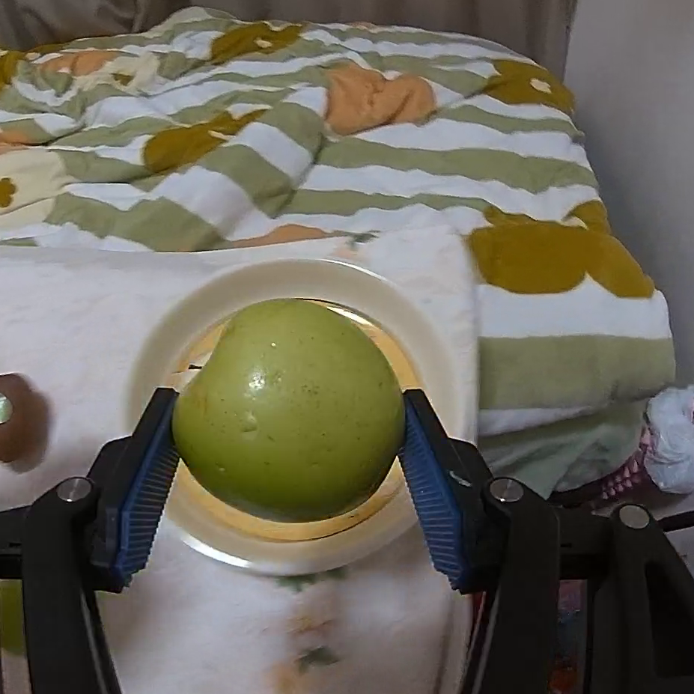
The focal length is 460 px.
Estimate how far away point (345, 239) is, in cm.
36.9
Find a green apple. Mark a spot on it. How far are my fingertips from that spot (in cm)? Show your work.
Where the fingertips would meet: pixel (290, 411), depth ~ 12.9 cm
Green apple: pixel (291, 423), depth ~ 9.0 cm
Forward = object depth - fingertip depth = 9.0 - 12.9 = -3.9 cm
Right of the fingertips ~ 0.0 cm
Down from the fingertips ~ -0.9 cm
Straight-line distance = sqrt(forward**2 + right**2 + down**2) = sqrt((-3.9)**2 + 0.0**2 + (-0.9)**2) = 4.0 cm
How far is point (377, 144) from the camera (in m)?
0.751
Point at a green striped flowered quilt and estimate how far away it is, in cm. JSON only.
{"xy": [208, 129], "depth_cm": 75.7}
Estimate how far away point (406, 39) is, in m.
1.008
